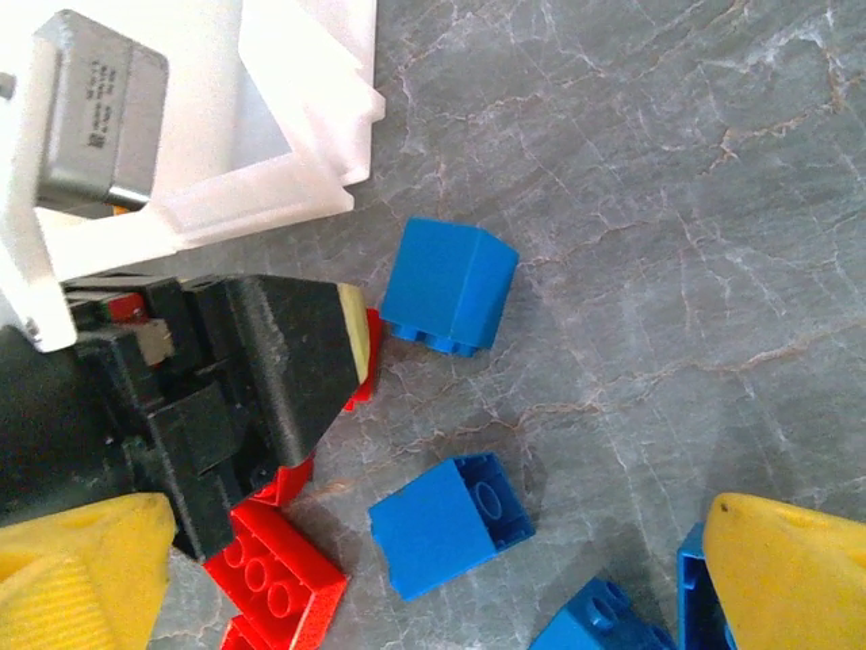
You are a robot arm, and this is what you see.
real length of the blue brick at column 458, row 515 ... 4.8 centimeters
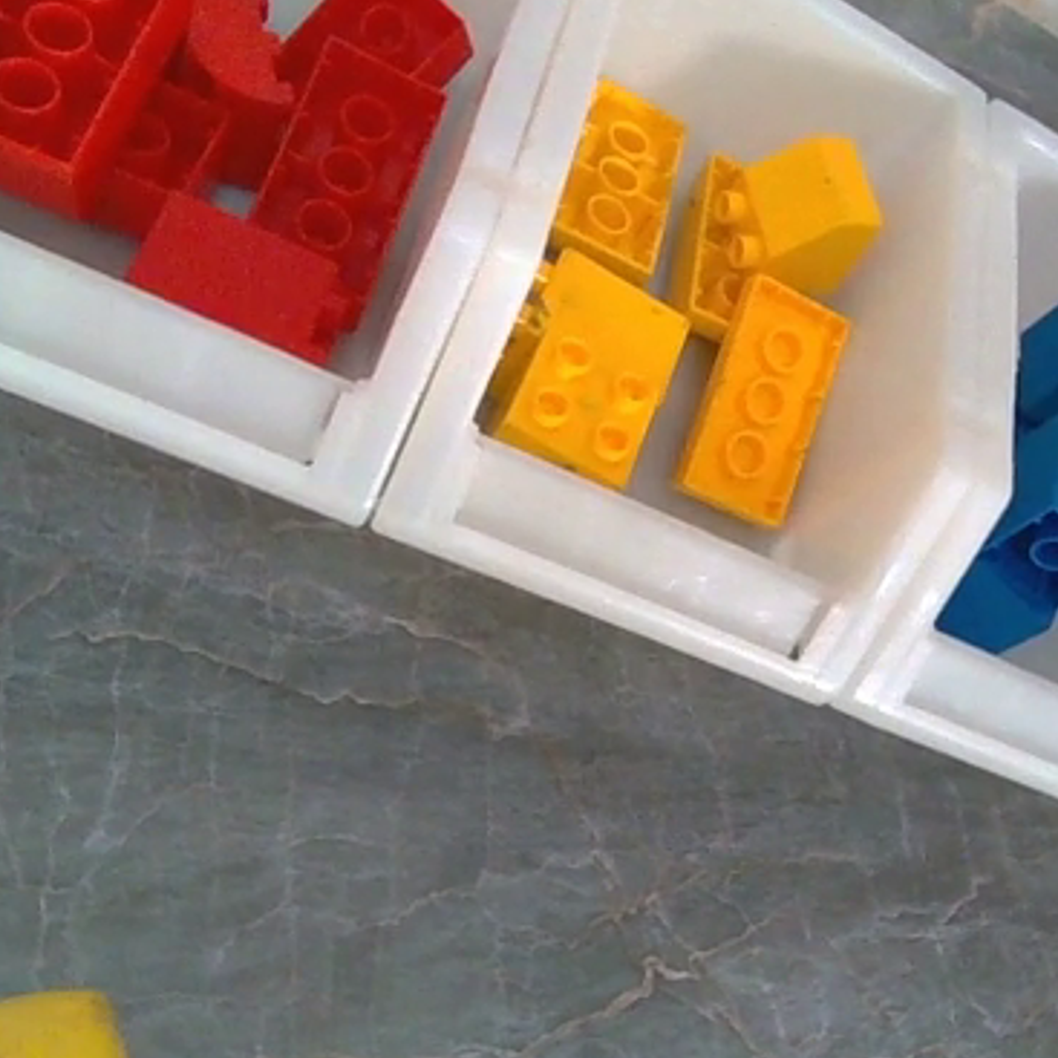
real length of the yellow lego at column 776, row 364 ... 6.6 centimeters
